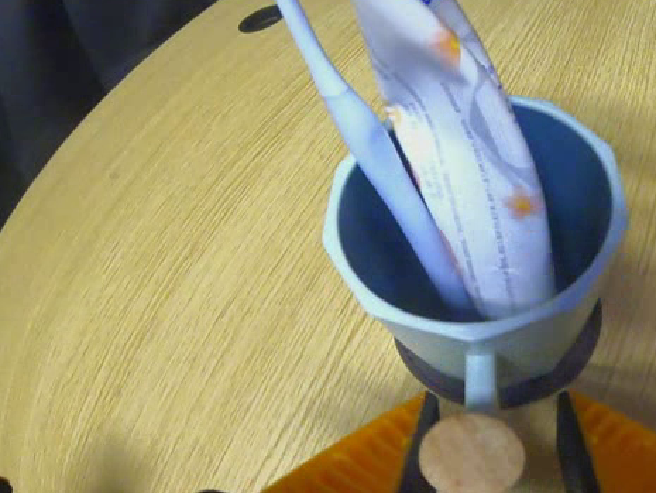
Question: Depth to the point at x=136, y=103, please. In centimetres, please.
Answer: 40.8

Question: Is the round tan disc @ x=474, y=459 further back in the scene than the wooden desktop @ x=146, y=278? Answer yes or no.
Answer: No

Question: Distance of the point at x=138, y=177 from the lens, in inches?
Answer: 13.2

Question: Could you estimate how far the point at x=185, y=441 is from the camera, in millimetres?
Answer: 215

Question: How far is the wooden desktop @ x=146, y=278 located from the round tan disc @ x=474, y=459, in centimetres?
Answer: 24.5

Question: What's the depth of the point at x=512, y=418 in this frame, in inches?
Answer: 6.4

